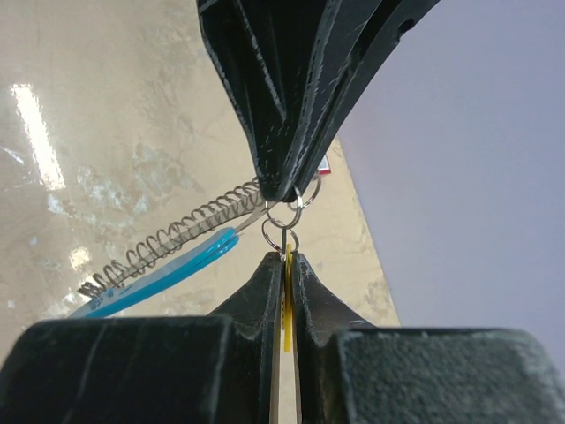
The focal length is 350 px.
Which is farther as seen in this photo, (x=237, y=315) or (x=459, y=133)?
(x=459, y=133)

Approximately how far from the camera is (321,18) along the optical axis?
100mm

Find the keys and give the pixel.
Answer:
[287,309]

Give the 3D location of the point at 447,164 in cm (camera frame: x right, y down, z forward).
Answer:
(28.9, -9.6, 63.3)

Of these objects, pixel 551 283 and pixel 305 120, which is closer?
pixel 305 120

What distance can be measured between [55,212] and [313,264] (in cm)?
42.2

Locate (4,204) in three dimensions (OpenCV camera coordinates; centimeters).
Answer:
(-31.9, -1.4, 38.5)

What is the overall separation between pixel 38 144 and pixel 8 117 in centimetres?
4.1

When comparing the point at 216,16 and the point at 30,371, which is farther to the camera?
the point at 216,16

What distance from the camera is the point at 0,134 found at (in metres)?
0.40

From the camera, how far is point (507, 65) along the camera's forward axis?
531 millimetres

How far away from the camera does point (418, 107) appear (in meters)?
0.64

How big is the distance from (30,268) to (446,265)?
0.67 m

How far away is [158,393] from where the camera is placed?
0.098ft

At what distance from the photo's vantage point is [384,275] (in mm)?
790

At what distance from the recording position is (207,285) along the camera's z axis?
1.700 feet

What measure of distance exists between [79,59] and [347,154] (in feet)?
1.72

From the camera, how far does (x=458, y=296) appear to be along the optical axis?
681mm
